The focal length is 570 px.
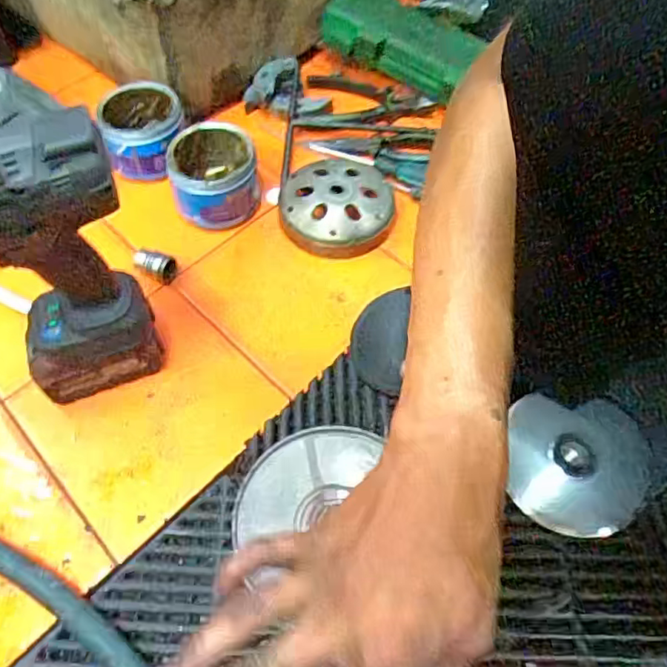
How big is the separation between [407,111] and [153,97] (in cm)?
32.9

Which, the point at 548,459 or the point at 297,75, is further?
the point at 297,75

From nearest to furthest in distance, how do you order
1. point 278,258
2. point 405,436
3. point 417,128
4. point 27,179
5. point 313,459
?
point 405,436 < point 27,179 < point 313,459 < point 278,258 < point 417,128

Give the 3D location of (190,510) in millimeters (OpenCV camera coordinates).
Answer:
(-123, 149, 489)

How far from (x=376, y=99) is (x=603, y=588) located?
1.956 feet

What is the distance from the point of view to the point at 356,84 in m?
0.767

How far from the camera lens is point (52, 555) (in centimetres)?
46.8

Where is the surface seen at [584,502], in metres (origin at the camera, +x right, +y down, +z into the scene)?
(0.196, 0.131, 0.484)

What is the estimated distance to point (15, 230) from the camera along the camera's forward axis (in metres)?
0.347

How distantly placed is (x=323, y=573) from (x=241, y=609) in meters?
0.039

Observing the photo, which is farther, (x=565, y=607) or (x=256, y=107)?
(x=256, y=107)

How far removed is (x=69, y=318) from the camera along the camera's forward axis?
468 mm

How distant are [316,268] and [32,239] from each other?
1.050 ft

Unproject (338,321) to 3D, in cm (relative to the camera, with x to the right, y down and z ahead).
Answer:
(0.3, -1.4, 59.2)

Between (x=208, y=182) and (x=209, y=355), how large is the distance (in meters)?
0.183

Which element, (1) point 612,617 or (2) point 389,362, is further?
(2) point 389,362

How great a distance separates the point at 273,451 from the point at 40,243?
229mm

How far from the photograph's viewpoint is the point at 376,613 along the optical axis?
251mm

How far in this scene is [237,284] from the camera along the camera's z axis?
0.607 metres

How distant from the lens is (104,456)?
1.665 feet

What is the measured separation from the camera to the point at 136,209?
712 millimetres

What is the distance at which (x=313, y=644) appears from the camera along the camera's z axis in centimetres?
25.5

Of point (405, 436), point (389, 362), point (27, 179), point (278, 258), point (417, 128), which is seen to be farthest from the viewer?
point (417, 128)
